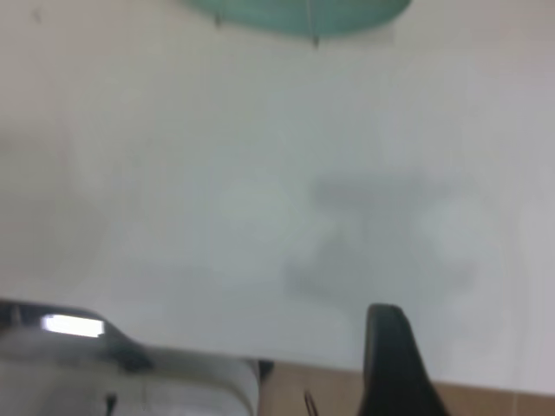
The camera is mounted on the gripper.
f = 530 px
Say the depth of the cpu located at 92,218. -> I can't see the cpu here.
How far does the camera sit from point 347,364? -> 18.5 in
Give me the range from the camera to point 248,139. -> 18.2 in
